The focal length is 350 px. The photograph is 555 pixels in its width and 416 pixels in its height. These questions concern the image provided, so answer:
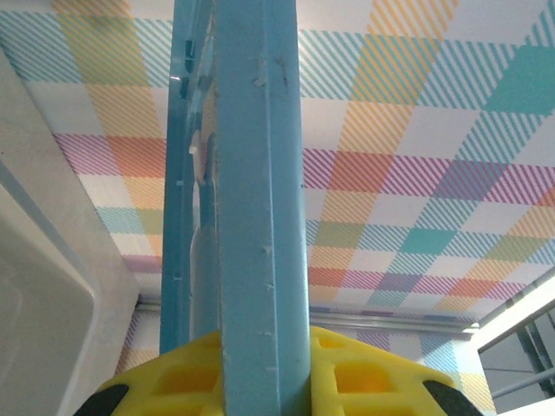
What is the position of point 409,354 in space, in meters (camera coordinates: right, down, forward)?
(0.360, 0.400, 0.960)

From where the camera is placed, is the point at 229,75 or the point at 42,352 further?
the point at 42,352

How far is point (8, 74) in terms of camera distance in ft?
1.39

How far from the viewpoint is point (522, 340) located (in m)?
2.60

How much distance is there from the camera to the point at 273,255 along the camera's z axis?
0.219ft

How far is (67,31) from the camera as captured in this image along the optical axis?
1.321ft

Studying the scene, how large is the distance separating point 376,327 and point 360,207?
0.51 metres

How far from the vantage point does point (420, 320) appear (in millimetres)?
991

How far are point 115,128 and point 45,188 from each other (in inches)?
5.37

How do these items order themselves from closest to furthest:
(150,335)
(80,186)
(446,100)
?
(446,100), (80,186), (150,335)

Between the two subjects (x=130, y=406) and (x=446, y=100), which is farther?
(x=446, y=100)

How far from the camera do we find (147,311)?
38.41 inches

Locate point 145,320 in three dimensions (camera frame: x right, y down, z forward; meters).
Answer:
(-0.368, 0.313, 0.968)

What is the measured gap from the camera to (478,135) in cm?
49.6

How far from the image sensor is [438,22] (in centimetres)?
38.3

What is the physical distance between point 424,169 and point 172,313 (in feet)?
1.59

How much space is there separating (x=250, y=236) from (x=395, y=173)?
53.6 centimetres

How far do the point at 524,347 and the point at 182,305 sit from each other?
3.21 metres

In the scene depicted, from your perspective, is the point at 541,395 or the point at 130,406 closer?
the point at 130,406

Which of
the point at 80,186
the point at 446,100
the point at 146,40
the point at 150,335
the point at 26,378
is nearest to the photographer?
the point at 26,378

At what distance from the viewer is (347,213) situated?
0.65m

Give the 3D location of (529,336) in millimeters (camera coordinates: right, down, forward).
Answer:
(1811, 926, 2546)

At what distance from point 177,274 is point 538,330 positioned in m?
3.09
